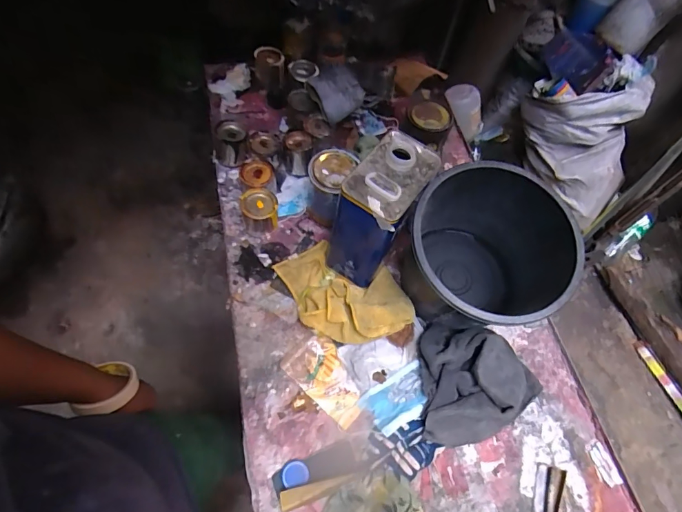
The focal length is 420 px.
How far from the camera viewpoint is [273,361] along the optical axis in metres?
0.746

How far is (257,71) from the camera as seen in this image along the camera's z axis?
106.9 centimetres

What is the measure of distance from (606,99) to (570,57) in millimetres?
220

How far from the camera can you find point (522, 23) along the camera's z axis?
1.587 metres

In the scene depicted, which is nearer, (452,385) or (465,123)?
(452,385)

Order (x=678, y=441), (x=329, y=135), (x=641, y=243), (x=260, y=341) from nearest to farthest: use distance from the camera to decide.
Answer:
(x=260, y=341)
(x=329, y=135)
(x=678, y=441)
(x=641, y=243)

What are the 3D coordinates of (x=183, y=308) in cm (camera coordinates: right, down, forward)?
(-56.9, 18.9, 150.6)

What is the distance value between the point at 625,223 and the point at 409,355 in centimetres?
133.5

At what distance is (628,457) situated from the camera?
4.492 feet

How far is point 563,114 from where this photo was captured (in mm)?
1452

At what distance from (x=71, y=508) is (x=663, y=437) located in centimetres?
179.8

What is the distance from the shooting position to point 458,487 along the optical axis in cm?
68.0

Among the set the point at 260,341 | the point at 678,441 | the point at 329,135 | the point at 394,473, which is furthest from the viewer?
the point at 678,441

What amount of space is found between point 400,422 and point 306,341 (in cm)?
21.7

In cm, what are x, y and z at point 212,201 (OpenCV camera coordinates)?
(-52.6, -22.1, 171.2)

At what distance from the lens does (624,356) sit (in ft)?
5.098

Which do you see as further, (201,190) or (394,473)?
(201,190)

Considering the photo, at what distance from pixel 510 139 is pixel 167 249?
4.781 ft

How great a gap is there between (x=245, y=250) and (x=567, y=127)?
124.4cm

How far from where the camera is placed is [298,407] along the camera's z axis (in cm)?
71.3

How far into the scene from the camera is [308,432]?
0.695m

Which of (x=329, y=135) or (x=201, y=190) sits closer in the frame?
(x=329, y=135)

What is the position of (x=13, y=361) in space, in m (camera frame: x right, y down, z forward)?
(-0.353, 0.113, 0.448)
